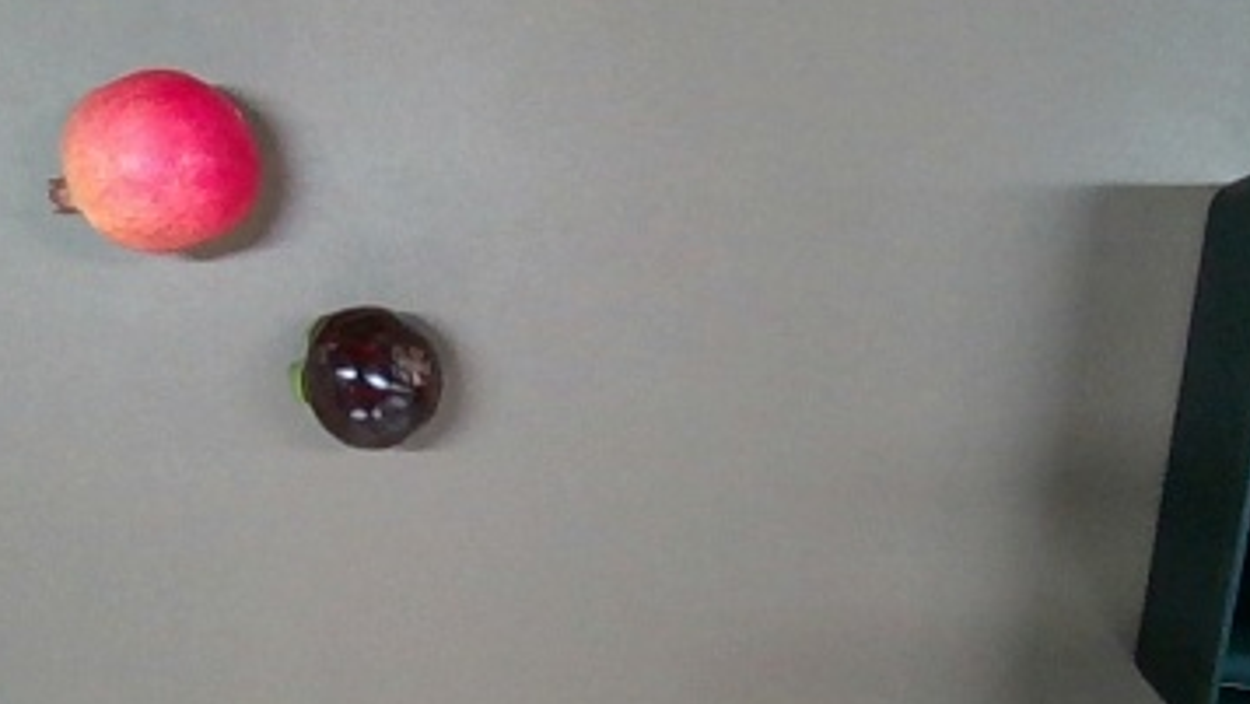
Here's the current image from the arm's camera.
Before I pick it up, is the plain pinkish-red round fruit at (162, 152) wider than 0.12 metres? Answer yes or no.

no

